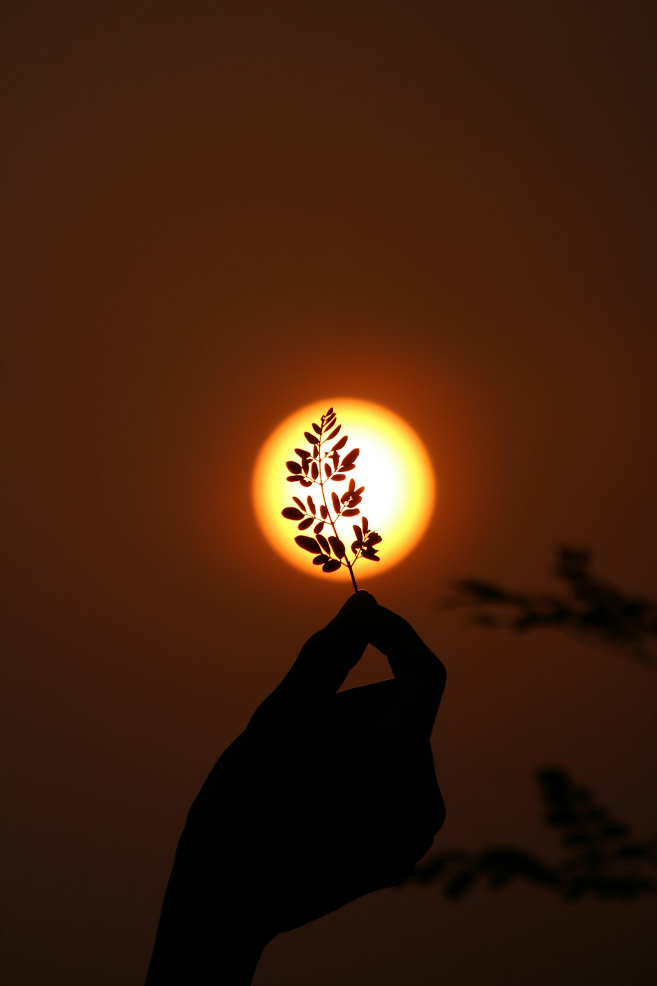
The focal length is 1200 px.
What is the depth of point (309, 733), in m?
0.41
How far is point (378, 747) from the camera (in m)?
0.40
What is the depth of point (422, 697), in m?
0.41
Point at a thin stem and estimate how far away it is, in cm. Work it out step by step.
Pixel: (329, 515)
Opposite edges: (321, 424), (355, 591)
Apparent size = √((355 - 321)² + (591 - 424)²) = 170 px
Physical size ≈ 7.7 cm
Distance = focal length · physical size / apparent size = 1200 · 7.7 / 170 = 54.4 cm
